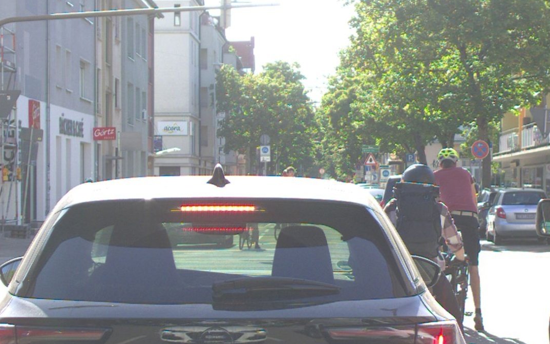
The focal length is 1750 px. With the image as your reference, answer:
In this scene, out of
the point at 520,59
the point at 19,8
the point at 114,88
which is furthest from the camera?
the point at 114,88

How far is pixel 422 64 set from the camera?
59.7 meters

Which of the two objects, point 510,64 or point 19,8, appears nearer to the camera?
point 19,8

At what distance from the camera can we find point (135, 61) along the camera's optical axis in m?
73.5

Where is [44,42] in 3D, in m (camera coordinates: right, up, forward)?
(-6.51, 3.63, 49.86)

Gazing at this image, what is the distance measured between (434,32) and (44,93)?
1318 centimetres

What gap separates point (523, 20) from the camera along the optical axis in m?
53.0

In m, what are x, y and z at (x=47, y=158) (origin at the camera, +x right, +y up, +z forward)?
(-6.12, 0.35, 47.30)

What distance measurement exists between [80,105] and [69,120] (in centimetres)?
259

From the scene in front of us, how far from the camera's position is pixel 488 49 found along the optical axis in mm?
58405

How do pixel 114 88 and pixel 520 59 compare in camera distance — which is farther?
pixel 114 88

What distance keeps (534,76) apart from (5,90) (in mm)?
24825

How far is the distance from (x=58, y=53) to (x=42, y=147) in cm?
558

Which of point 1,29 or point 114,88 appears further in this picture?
point 114,88

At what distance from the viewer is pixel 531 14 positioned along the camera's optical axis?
176ft

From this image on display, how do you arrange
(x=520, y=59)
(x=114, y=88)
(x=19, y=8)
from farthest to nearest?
(x=114, y=88) → (x=520, y=59) → (x=19, y=8)

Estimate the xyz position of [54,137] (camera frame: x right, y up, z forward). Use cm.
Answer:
(-591, 93, 4724)

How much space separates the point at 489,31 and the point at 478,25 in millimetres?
433

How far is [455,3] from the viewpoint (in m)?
55.3

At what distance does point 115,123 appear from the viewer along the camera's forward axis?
67350mm

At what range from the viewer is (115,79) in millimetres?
67576

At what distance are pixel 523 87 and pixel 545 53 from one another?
4486mm

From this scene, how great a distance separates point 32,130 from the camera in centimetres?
4796
